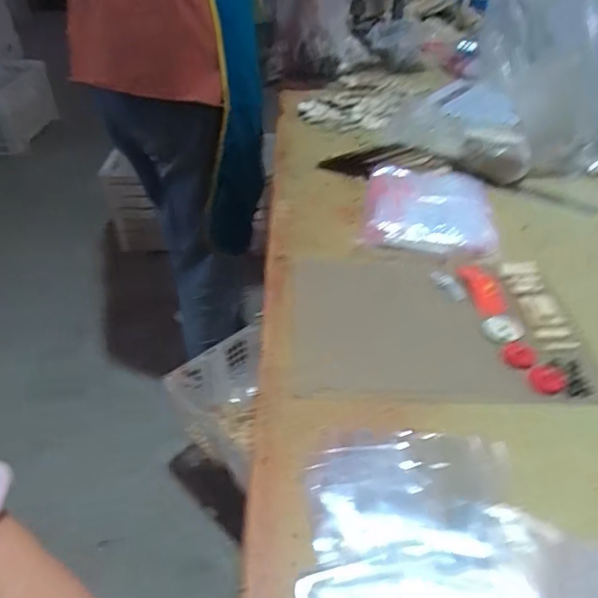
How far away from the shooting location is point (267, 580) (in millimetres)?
325

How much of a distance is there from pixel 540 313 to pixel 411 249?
16.6cm

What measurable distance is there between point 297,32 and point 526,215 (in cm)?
101.1

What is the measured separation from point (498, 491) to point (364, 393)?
131 mm

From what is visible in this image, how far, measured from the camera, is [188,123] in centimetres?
89.2

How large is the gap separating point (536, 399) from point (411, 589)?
0.215m

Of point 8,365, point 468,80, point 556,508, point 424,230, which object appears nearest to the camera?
point 556,508

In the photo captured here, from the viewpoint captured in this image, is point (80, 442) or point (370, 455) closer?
point (370, 455)

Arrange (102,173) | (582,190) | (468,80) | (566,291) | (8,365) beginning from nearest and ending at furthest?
(566,291), (582,190), (468,80), (8,365), (102,173)

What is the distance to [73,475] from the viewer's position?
136.8cm

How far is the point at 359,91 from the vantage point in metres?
1.287

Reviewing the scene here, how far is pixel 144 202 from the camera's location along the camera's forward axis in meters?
2.047

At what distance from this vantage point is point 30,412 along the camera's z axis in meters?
1.475

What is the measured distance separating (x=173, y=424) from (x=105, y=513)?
10.68 inches

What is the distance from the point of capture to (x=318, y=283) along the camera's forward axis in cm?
57.3

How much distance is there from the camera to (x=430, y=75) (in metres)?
1.468

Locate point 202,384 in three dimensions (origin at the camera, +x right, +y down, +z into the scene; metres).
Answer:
(-0.219, 0.193, 1.155)

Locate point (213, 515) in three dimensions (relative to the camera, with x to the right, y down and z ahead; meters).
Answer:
(-0.207, 0.526, 1.242)

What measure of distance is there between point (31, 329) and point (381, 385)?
75.91 inches

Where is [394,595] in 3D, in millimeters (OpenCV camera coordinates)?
(58, 179, 309)

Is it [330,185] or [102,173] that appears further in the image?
[102,173]

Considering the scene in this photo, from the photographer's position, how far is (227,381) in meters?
1.168

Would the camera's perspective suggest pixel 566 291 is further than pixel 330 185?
No
